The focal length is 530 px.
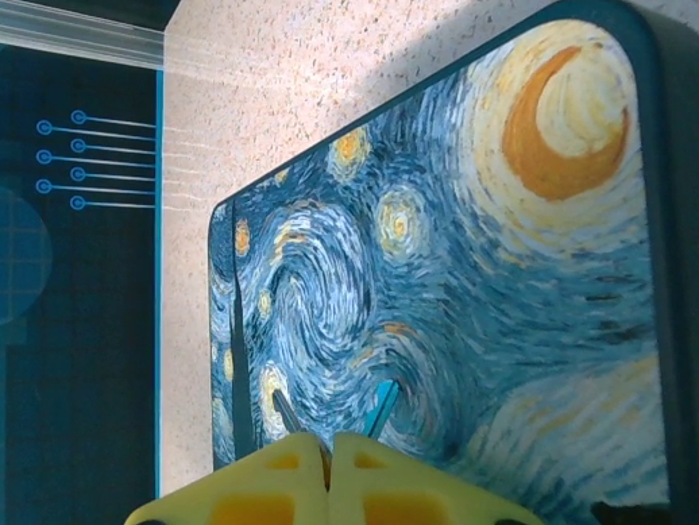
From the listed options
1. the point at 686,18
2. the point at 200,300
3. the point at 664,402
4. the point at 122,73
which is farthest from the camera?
the point at 122,73

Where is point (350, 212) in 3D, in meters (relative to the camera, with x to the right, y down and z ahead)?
(0.000, -0.012, 0.125)

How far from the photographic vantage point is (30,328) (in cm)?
62.5

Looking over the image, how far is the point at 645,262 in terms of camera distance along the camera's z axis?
2.65 inches

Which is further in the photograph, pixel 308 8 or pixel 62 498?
pixel 62 498

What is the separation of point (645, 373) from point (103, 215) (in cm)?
70.6

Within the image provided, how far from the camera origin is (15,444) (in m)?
0.613

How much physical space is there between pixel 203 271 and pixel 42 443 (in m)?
0.362

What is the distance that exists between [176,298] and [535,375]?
53.0 centimetres

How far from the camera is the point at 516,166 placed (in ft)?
0.278

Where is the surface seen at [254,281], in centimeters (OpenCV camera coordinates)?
(-3.0, 0.6, 16.7)

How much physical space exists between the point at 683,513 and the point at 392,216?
0.226ft

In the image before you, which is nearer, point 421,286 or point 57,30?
point 421,286

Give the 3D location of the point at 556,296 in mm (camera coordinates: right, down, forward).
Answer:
(30, 5, 78)

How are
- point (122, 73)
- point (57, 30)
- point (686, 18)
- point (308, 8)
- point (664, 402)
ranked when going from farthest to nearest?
point (122, 73) → point (57, 30) → point (308, 8) → point (686, 18) → point (664, 402)

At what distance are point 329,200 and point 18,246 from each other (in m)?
0.629

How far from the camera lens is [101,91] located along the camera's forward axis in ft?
2.202

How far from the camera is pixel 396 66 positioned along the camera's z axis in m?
0.231

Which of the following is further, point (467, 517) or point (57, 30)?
point (57, 30)

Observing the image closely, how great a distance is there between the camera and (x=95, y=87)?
667 millimetres

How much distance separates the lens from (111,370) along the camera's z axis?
2.206 ft

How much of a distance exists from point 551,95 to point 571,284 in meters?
0.028

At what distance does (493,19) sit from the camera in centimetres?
18.4
